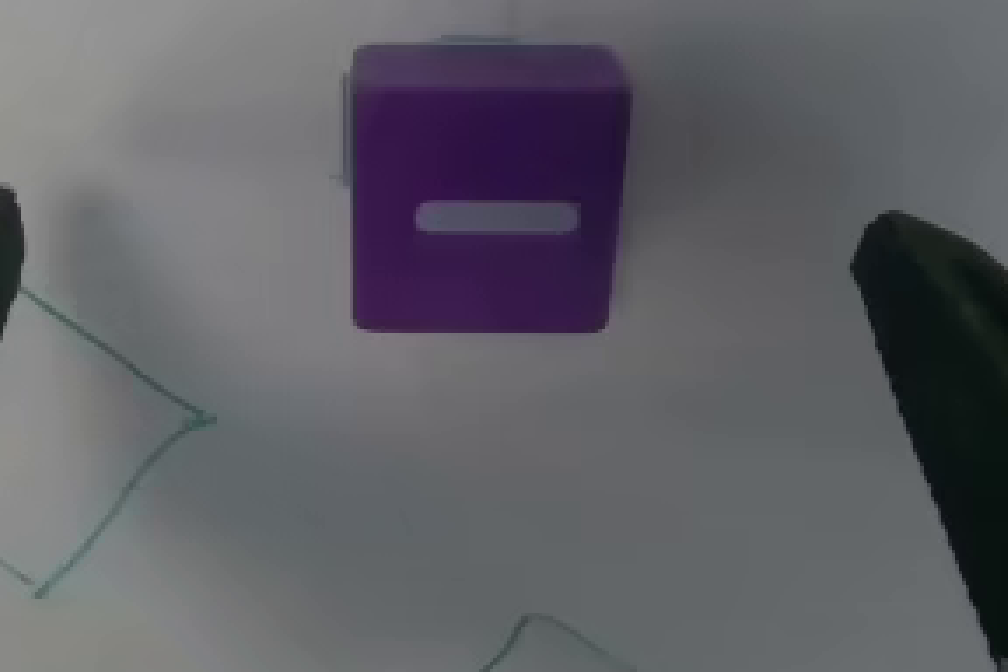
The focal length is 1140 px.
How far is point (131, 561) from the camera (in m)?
0.170
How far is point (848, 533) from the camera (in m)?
0.163
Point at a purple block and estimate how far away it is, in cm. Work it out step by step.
Position in the image: (484, 120)
Endpoints: (490, 47), (490, 330)
Span in pixels = 330 - 47 = 283 px
Physical span ≈ 3.2 cm
Distance from the camera = focal length × physical span / span in pixels = 1140 × 3.2 / 283 = 12.9 cm
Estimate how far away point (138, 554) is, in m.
0.169
